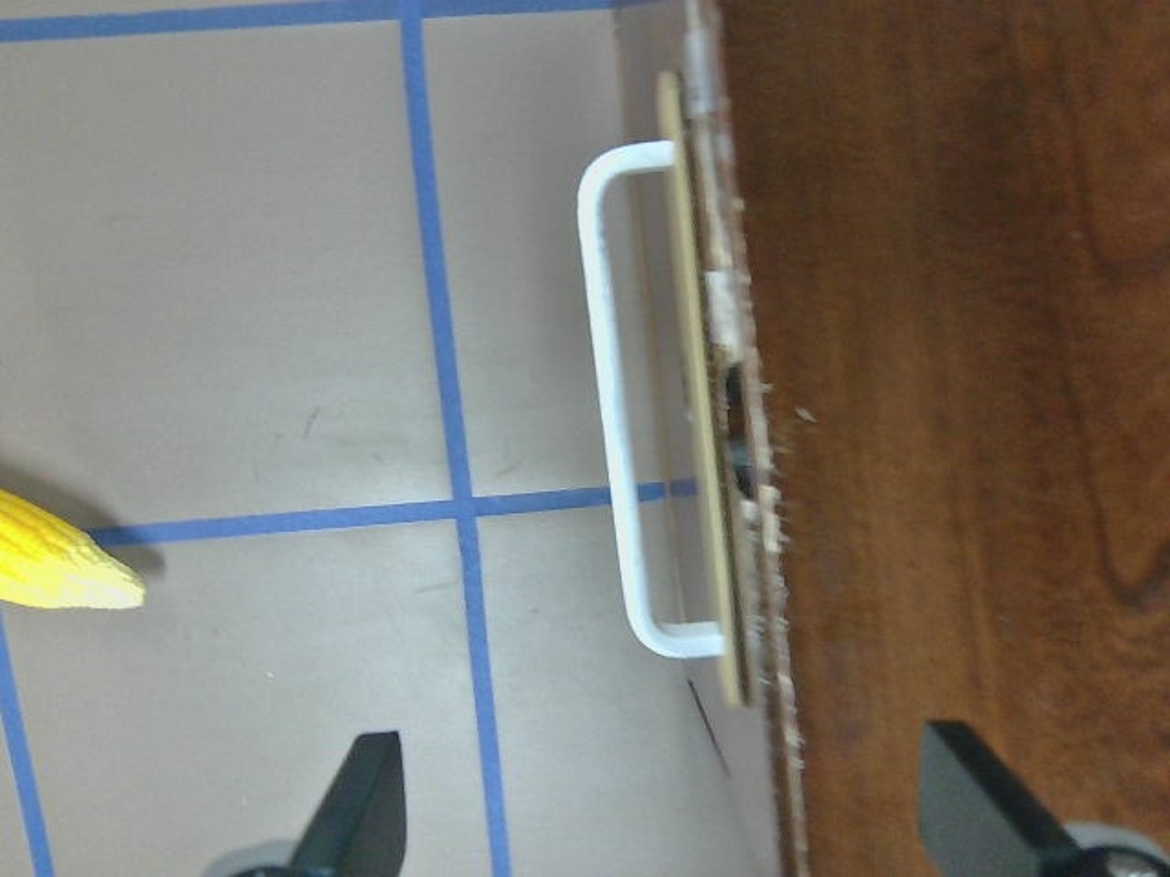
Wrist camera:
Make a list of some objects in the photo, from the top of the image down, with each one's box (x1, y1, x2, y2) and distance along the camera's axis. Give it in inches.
brown wooden door: [722, 0, 1170, 877], 8.7 in
yellow banana: [0, 490, 144, 608], 14.8 in

